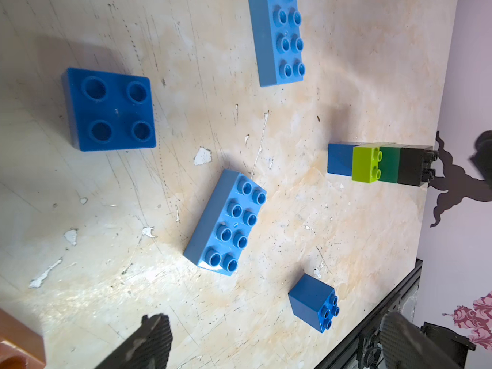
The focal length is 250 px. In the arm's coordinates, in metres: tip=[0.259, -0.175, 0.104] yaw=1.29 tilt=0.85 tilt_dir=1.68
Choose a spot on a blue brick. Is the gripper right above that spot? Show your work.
Blue brick: pixel (108, 100)
Going straight down, the gripper lands at: (170, 254)
Gap right in the picture ≈ -0.030 m
Gap up in the picture ≈ 0.084 m
Picture right, in the arm's axes = (cos(yaw), sin(yaw)) = (cos(1.29), sin(1.29)) = (0.277, 0.961)
Picture up, in the arm's axes = (-sin(yaw), cos(yaw)) = (-0.961, 0.277)
Move = gap right × picture right + gap up × picture up = -0.030 × (0.277, 0.961) + 0.084 × (-0.961, 0.277) = (-0.089, -0.006) m
Goal = tip + move = (0.259, -0.175) + (-0.089, -0.006) = (0.170, -0.181) m
Length of the move = √((-0.089)² + (-0.006)²) = 0.089 m
Lined up (within 0.02 m)? 0.089 ≥ 0.02, so no
